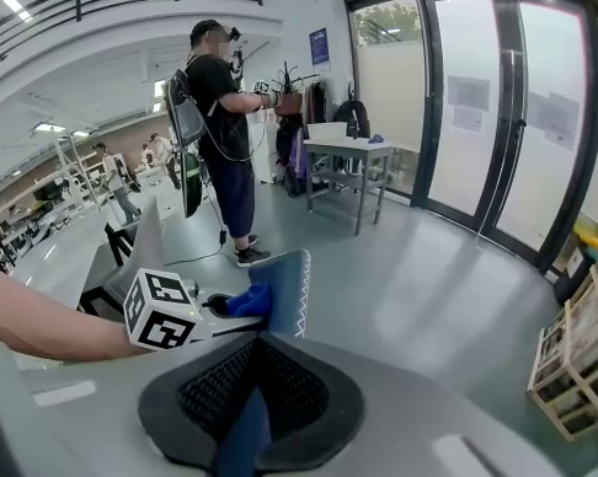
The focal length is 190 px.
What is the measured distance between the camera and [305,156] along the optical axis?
2.36 metres

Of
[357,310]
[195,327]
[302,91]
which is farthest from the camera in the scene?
[302,91]

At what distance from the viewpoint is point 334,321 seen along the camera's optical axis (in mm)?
1037

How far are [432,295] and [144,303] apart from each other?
4.955 feet

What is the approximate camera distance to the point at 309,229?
1.86 metres

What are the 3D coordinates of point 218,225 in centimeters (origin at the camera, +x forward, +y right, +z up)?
(204.3, -93.7, 15.9)

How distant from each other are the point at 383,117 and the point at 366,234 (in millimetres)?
1575

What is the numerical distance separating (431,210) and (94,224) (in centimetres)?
298.7

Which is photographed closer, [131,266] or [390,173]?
[131,266]

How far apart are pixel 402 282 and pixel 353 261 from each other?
0.39m

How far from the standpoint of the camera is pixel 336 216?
2.05 m

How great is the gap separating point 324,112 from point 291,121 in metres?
0.42

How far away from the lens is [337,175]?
74.90 inches

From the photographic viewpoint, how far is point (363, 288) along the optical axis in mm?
1237

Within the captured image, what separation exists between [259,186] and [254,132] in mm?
984

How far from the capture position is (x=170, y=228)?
208.9 centimetres

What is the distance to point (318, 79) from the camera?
199.0 cm

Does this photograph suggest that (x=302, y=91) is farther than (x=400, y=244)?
Yes

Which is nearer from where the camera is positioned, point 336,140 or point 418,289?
point 418,289

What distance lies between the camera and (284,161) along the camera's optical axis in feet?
8.41

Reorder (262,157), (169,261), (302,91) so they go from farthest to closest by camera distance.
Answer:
1. (262,157)
2. (302,91)
3. (169,261)

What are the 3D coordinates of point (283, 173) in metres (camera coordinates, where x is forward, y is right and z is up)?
(2.877, -0.223, 1.024)

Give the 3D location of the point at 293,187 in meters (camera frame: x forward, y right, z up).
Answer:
(2.568, -0.066, 0.711)
